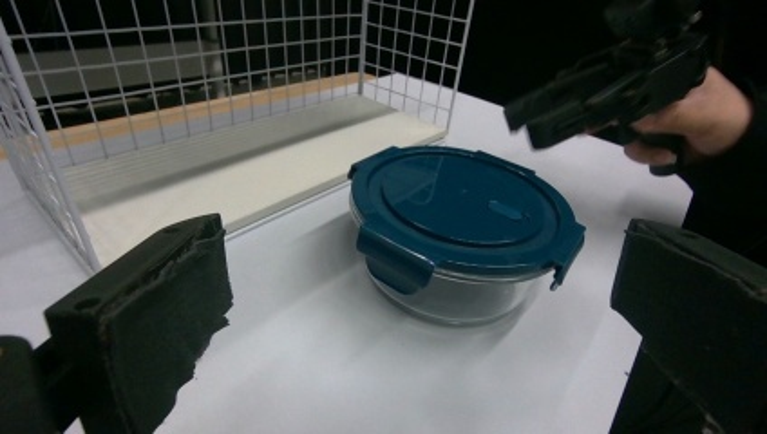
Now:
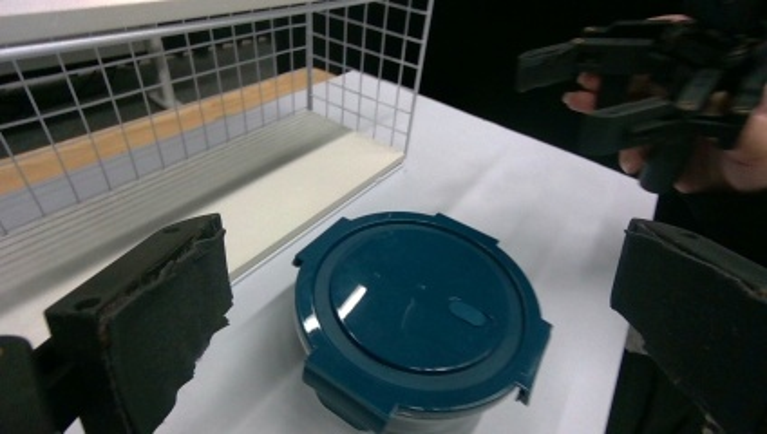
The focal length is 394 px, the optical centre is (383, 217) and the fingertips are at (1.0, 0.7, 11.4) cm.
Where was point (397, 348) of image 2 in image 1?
[441, 226]
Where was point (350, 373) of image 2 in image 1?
[399, 236]
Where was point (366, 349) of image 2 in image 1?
[413, 225]
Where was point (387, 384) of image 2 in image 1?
[432, 246]
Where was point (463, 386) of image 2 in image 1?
[502, 254]
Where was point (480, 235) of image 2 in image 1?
[518, 166]
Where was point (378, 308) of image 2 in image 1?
[424, 200]
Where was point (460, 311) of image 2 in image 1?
[498, 209]
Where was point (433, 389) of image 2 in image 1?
[474, 253]
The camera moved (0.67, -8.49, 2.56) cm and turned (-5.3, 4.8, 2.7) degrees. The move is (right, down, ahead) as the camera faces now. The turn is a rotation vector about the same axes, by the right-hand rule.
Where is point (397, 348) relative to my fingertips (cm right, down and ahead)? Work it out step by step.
In image 1: (441, 226)
Lens distortion: small
Without the rotation = (441, 226) rotated by (5.3, -4.8, -2.7) degrees = (407, 188)
Disparity in y = 188 − 348 = -160 px
Pixels from centre = 188 − 217 = -29 px
Depth = (focal length × move down − pixels from centre × move ahead) ÷ disparity = (394 × (-8.49) − (-29) × 2.56) ÷ (-160) = (-3345.06 − (-74.24)) ÷ (-160) = -3270.82 ÷ (-160) = 20.4 cm
Right of the camera = (x − centre x) × depth ÷ focal length = (397 − 383) × 20.4 ÷ 394 = 0.7 cm
Down from the camera = (y − centre y) × depth ÷ focal length = (348 − 217) × 20.4 ÷ 394 = 6.8 cm
Offset = (right, down, depth) − fingertips = (0.7, 6.8, 20.4) − (1.0, 0.7, 11.4) = (-0.3, 6.1, 9.0) cm
Is that point where the fingertips would close? no
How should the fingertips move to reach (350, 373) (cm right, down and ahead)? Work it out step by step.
In image 1: (399, 236)
Lens distortion: small
Without the rotation = (399, 236) rotated by (5.3, -4.8, -2.7) degrees = (366, 200)
Disparity in y = 200 − 373 = -173 px
Pixels from centre = 200 − 217 = -17 px
Depth = (focal length × move down − pixels from centre × move ahead) ÷ disparity = (394 × (-8.49) − (-17) × 2.56) ÷ (-173) = (-3345.06 − (-43.52)) ÷ (-173) = -3301.54 ÷ (-173) = 19.1 cm
Right of the camera = (x − centre x) × depth ÷ focal length = (350 − 383) × 19.1 ÷ 394 = -1.6 cm
Down from the camera = (y − centre y) × depth ÷ focal length = (373 − 217) × 19.1 ÷ 394 = 7.6 cm
Offset = (right, down, depth) − fingertips = (-1.6, 7.6, 19.1) − (1.0, 0.7, 11.4) = (-2.6, 6.9, 7.7) cm
Is that point where the fingertips would close? no
